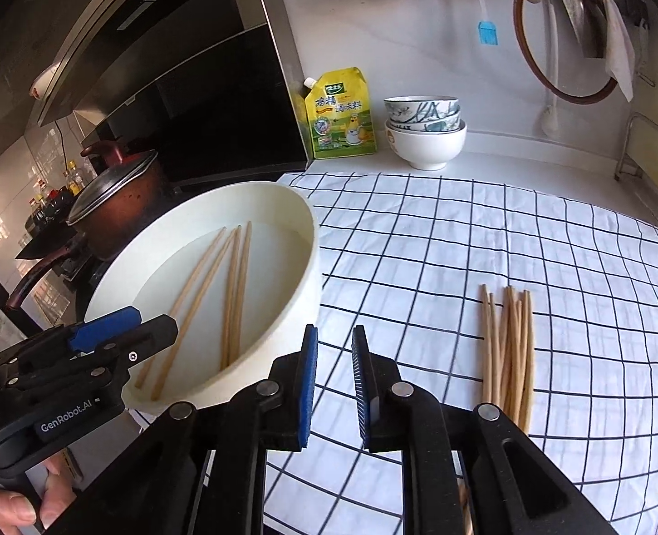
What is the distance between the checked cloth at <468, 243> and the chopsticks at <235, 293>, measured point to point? Approx. 26.1 centimeters.
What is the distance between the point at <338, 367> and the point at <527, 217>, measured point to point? Approx. 29.9 centimeters.
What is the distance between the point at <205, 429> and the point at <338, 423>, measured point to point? Approx. 15.0 centimeters.
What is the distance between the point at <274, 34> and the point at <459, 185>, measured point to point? Approx. 39.0 centimeters.
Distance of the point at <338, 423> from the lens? Approx. 18.8 centimeters.
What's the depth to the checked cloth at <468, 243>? Approx. 28.8 centimeters.
